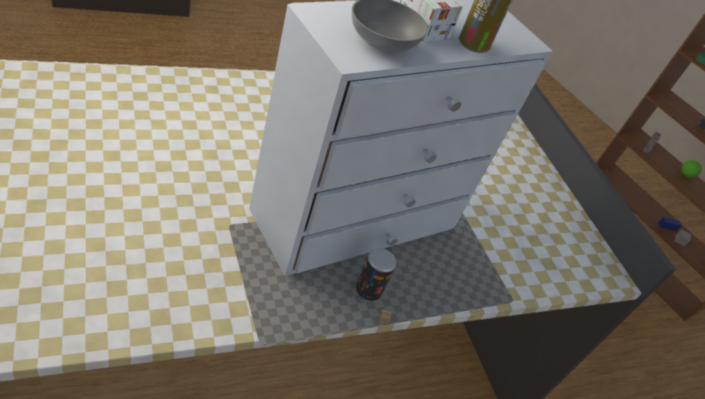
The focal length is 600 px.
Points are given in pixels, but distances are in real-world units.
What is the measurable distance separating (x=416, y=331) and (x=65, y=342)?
5.030ft

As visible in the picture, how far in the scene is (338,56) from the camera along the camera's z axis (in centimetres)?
104.2

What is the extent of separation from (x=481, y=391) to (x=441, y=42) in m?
1.585

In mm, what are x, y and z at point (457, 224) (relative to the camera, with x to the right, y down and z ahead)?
(290, 70, 1662)

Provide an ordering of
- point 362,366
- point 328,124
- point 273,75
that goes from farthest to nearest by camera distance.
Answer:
point 362,366 > point 273,75 > point 328,124

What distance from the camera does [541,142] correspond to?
2.018 m

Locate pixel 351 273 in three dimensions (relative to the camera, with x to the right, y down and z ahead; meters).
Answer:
(-0.003, 0.177, 1.453)

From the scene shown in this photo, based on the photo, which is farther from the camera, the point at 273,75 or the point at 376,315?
the point at 273,75

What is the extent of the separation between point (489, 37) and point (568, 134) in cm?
86.6

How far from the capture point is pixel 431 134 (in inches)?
48.94

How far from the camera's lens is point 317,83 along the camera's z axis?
1.081m

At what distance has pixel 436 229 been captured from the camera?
157.7cm

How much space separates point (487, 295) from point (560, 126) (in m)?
0.711

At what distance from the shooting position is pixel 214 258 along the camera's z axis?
1.384 m

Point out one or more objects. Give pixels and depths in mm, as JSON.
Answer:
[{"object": "box", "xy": [436, 16], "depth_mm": 1115}, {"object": "bowl", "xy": [388, 24], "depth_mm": 1140}, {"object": "can", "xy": [376, 274], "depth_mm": 1336}]

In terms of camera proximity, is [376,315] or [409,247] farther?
[409,247]

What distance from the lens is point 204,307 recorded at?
1.289 meters

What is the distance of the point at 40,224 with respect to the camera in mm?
1330
